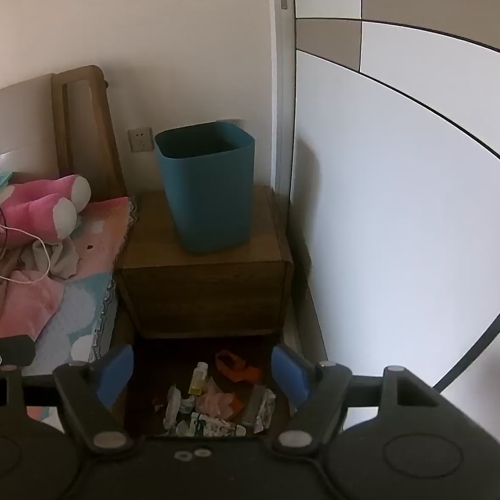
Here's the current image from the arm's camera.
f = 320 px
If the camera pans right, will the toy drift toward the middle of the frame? No.
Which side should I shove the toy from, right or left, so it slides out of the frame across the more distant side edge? Left.
